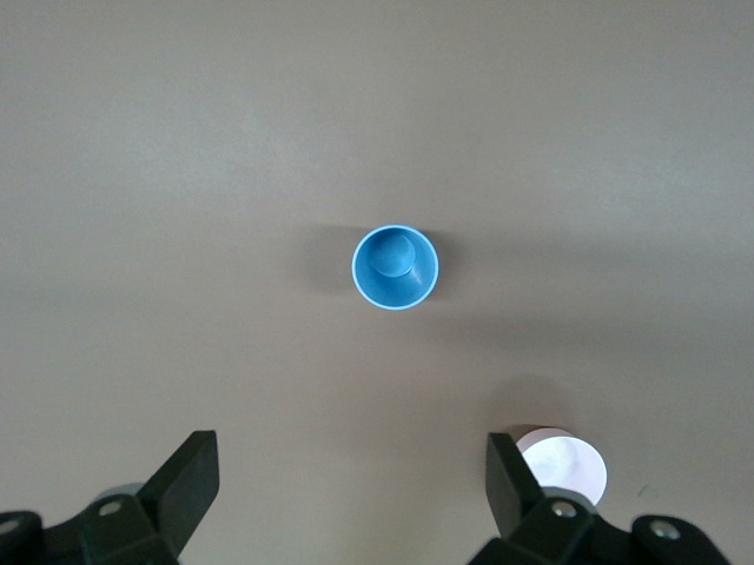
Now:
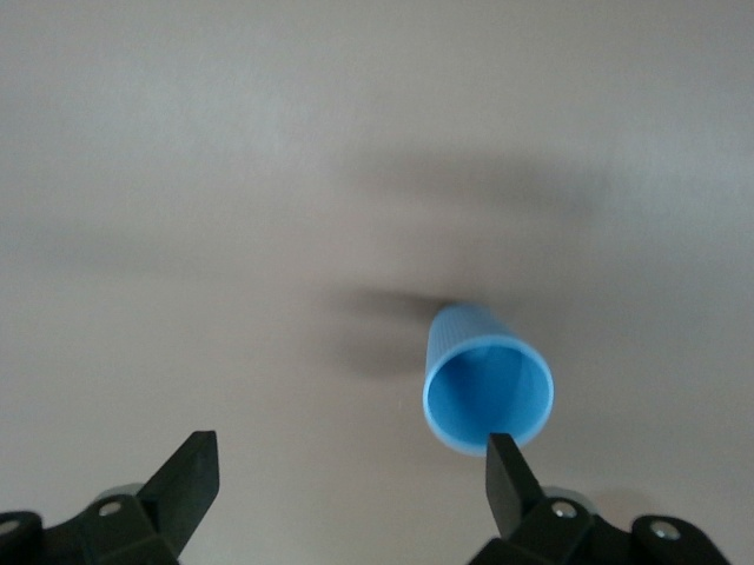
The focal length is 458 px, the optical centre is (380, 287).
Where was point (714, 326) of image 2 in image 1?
[575, 238]
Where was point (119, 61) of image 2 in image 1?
[147, 78]
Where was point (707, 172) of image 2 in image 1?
[548, 126]
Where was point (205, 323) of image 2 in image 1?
[207, 258]
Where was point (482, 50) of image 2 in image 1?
[384, 55]
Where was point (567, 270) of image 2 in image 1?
[462, 202]
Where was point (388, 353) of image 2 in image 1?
[340, 273]
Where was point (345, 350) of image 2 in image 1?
[309, 273]
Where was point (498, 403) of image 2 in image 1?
[414, 289]
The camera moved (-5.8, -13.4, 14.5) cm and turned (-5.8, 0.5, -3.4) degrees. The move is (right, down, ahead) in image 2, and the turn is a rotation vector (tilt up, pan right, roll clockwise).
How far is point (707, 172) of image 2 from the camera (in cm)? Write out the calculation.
Same point in image 1: (548, 126)
Lens distortion: small
Corrected for the turn = (548, 126) rotated by (5.8, -0.5, 3.4) degrees = (561, 83)
Disparity in x = 561 - 707 = -146 px
Pixels from centre = 561 - 380 = 181 px
Depth = (focal length * move right - pixels from centre * move ahead) / disparity = (458 * (-5.8) - 181 * 14.5) / (-146) = (-2656.4 - 2624.5) / (-146) = -5280.9 / (-146) = 36.2 cm
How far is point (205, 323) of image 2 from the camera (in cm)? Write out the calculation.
Same point in image 1: (207, 258)
Lens distortion: small
Corrected for the turn = (207, 258) rotated by (5.8, -0.5, 3.4) degrees = (204, 200)
Disparity in y = 200 - 323 = -123 px
Pixels from centre = 200 - 287 = -87 px
Depth = (focal length * move down - pixels from centre * move ahead) / disparity = (458 * (-13.4) - (-87) * 14.5) / (-123) = (-6137.2 - (-1261.5)) / (-123) = -4875.7 / (-123) = 39.6 cm
